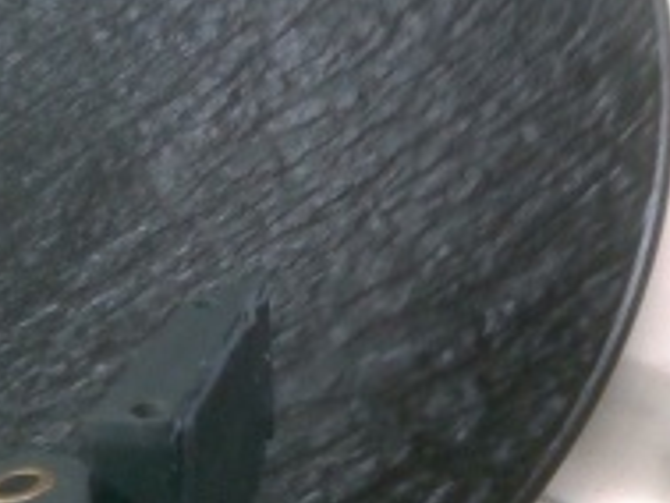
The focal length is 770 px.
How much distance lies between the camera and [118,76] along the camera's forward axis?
0.606ft

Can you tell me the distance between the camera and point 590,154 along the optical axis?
0.134 meters

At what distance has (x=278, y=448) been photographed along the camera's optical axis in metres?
0.127

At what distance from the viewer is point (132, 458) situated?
0.223 feet

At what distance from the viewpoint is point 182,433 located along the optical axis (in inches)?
2.68

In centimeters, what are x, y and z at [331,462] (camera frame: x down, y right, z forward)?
(3.4, 0.0, 12.3)

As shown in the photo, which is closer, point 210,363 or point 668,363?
point 210,363

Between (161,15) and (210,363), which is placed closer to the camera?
(210,363)

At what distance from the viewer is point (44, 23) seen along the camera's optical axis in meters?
0.200

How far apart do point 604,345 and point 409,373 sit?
1.34 inches

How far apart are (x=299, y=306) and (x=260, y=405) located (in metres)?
0.053

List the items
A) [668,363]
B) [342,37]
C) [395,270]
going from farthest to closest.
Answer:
1. [342,37]
2. [395,270]
3. [668,363]

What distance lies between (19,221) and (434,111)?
0.098 meters

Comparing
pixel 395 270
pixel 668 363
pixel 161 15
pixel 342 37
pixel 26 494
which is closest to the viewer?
pixel 26 494

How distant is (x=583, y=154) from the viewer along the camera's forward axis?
0.135 metres

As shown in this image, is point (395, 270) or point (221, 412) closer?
point (221, 412)

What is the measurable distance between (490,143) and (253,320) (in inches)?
2.82

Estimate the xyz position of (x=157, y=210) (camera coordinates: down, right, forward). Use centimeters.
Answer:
(-0.8, -3.7, 16.8)

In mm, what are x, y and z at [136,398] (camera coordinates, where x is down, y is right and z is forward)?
(13, -18, 72)

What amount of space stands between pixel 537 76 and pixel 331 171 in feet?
0.143

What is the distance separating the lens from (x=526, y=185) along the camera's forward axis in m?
0.138

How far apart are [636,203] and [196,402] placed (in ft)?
0.286

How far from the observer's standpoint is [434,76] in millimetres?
152
